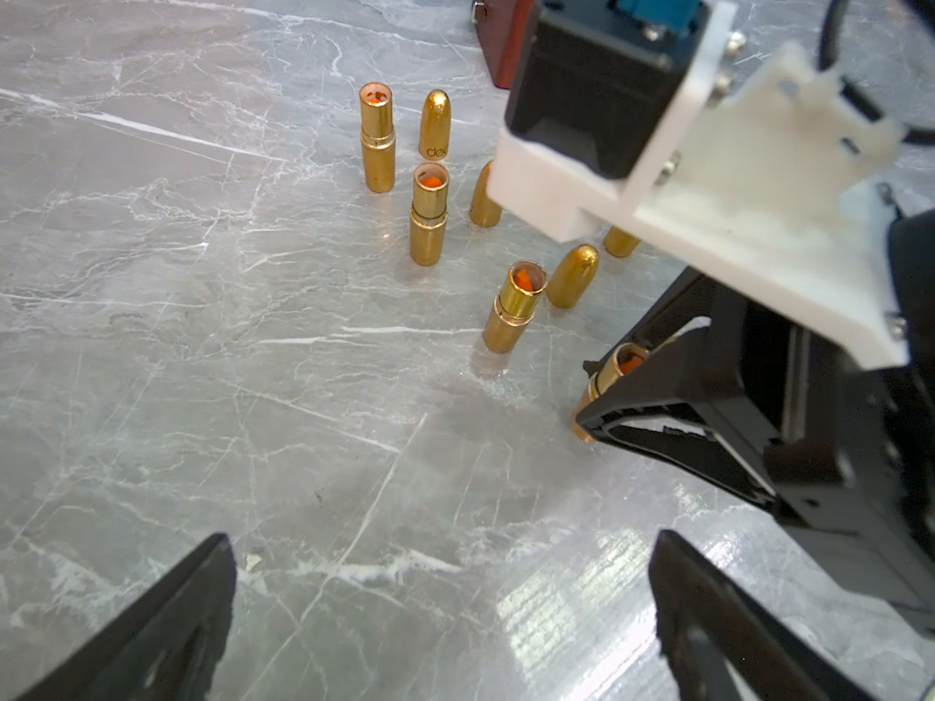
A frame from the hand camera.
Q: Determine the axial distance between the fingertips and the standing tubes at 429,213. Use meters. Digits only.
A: 0.141
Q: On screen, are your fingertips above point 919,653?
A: yes
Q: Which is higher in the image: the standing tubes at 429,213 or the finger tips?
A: the standing tubes at 429,213
